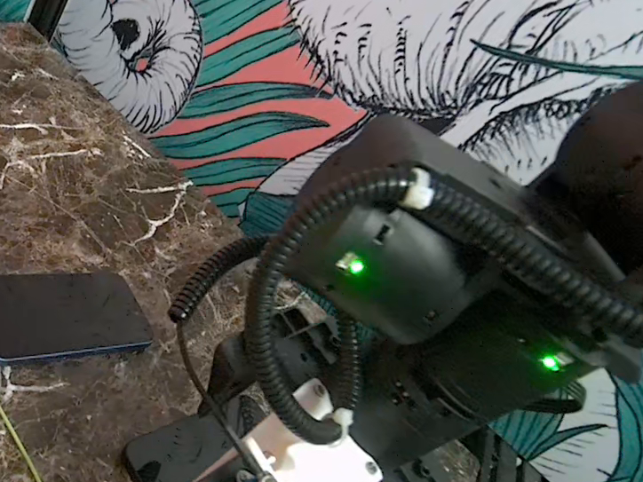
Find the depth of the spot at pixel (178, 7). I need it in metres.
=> about 0.745 m
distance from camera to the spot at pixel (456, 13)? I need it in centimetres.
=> about 67.7 cm
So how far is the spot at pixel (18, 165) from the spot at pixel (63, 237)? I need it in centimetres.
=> about 8.8 cm
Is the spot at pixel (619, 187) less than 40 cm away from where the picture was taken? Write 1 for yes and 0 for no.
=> 1
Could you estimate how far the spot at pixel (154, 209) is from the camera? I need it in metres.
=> about 0.613 m
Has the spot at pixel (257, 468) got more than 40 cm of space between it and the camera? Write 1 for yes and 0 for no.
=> 0
